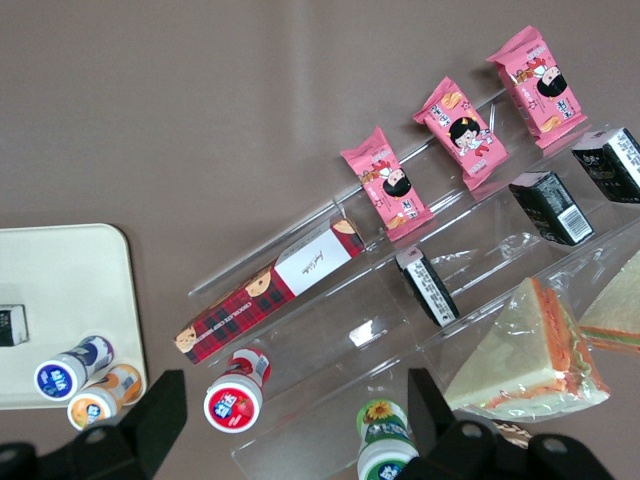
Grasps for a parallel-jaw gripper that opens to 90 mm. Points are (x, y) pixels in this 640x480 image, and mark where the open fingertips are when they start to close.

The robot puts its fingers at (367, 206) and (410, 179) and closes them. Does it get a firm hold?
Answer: Yes

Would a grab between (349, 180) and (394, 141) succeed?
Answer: Yes

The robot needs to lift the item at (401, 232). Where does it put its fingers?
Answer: [[360, 201], [409, 169]]

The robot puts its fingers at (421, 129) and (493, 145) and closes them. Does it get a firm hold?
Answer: No

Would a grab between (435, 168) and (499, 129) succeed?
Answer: Yes

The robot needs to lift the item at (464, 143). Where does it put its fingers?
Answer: [[430, 158], [484, 113]]

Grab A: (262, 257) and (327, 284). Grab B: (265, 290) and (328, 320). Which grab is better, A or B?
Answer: A

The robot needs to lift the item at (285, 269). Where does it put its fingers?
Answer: [[255, 266], [287, 308]]

